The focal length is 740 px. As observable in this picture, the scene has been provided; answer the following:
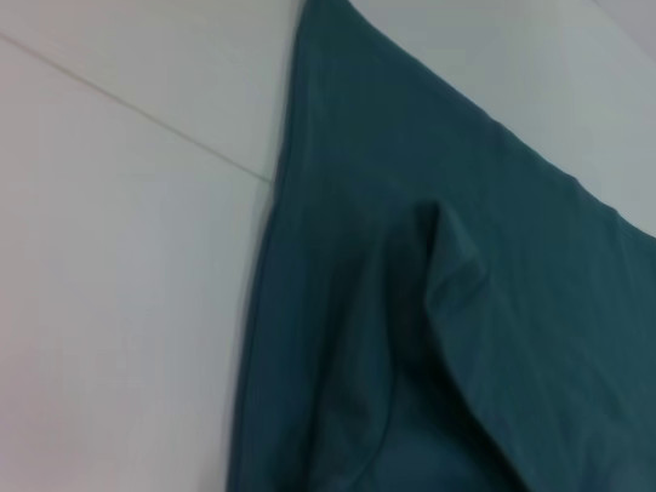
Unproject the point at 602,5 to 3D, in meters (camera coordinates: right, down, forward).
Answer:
(0.349, -0.308, 0.945)

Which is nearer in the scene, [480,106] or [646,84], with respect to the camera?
[480,106]

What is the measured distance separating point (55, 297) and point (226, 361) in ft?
0.23

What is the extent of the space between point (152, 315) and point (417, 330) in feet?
0.43

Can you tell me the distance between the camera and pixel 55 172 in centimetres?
28.6

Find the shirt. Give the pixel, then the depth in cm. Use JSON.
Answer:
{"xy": [506, 349], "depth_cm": 41.1}

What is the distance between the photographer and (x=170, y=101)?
34.7cm

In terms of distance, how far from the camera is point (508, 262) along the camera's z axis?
1.547 ft

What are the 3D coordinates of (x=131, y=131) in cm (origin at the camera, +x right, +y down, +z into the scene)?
(-8.5, -5.0, 32.2)

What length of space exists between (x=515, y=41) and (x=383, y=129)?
30.8 cm

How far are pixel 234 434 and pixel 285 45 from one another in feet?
0.80

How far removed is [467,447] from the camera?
35.1 cm

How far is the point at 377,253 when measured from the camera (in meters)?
0.37

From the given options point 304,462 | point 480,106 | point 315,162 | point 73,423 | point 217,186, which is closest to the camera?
point 73,423

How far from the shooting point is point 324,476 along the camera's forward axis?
11.41 inches

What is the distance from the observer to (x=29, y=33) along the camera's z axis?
0.31m

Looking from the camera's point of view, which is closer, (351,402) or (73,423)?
(73,423)

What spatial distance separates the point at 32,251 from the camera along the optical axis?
263 mm
